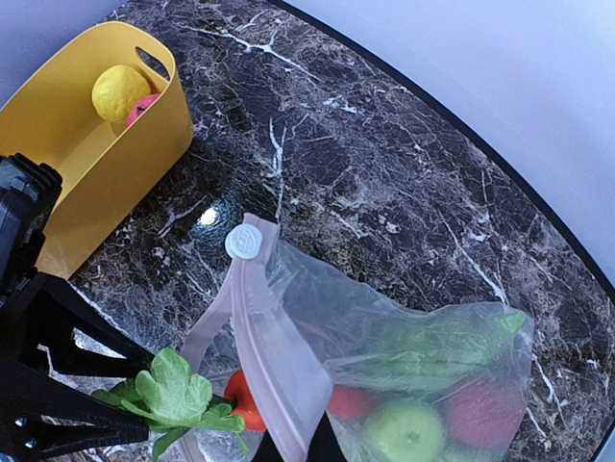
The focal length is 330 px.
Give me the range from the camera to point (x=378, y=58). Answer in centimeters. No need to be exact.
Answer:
42 centimeters
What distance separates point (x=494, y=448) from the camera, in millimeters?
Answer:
266 millimeters
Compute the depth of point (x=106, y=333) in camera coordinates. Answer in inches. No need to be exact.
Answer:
6 inches
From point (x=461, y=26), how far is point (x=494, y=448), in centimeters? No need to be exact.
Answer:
48 centimeters
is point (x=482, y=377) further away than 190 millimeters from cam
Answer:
yes
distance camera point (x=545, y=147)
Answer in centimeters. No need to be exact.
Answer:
32 centimeters
